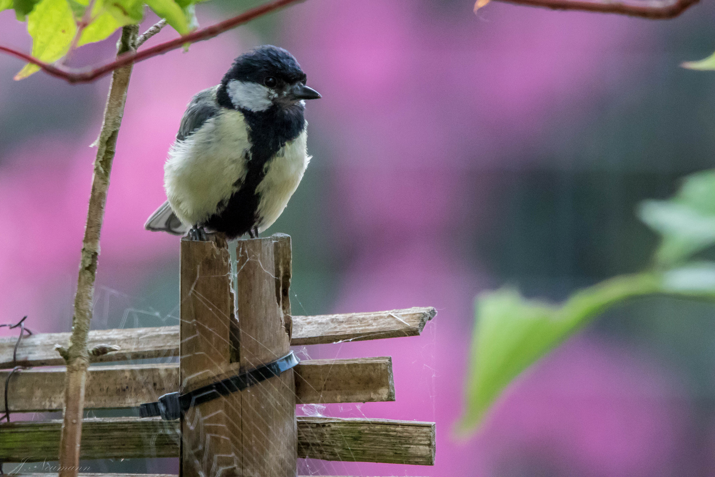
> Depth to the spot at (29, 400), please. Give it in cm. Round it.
approximately 48 centimeters
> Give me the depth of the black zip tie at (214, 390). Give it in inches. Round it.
approximately 18 inches
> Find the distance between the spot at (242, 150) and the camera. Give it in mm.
approximately 594 millimeters
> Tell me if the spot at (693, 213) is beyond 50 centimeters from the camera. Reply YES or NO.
NO
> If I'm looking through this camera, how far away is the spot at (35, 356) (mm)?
approximately 492 millimeters
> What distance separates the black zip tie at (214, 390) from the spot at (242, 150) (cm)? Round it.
approximately 20 centimeters
